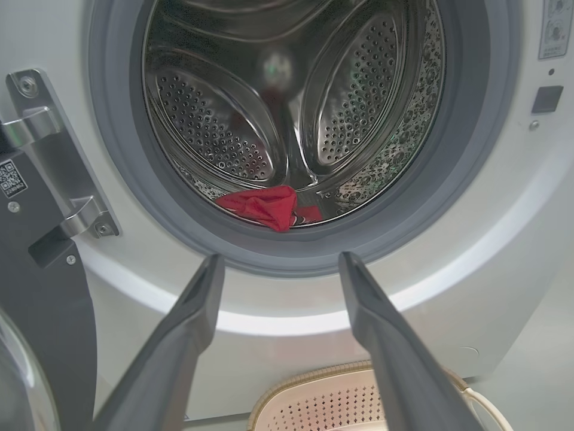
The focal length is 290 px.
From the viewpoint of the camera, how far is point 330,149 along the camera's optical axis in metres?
0.562

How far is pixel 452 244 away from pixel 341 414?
0.898 feet

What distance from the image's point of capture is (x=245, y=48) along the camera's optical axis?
0.466 metres

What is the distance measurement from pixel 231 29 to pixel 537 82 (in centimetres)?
40.2

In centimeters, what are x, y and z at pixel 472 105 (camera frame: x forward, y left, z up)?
(23.3, -14.6, 8.6)

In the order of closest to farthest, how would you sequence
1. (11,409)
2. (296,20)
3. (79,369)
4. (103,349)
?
1. (11,409)
2. (79,369)
3. (103,349)
4. (296,20)

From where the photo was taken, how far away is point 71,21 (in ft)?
0.538

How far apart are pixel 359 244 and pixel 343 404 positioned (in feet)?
0.793

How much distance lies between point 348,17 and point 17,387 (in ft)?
1.812

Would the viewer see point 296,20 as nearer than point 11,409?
No

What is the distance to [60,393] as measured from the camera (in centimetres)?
18.1

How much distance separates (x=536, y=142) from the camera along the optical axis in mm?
248

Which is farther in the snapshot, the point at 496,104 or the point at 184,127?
the point at 184,127

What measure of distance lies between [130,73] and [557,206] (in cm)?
37.0

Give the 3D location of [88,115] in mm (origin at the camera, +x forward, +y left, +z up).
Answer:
(196, 138, 69)

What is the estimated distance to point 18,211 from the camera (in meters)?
0.164

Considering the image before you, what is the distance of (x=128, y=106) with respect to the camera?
0.642 ft

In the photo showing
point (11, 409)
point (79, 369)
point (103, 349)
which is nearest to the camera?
point (11, 409)

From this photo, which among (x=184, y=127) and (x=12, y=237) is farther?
(x=184, y=127)

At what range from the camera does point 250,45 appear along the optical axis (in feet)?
1.521

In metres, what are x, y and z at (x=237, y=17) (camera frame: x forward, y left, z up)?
(0.429, 0.074, 0.296)

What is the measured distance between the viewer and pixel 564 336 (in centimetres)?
52.7

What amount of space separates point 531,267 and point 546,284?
48mm
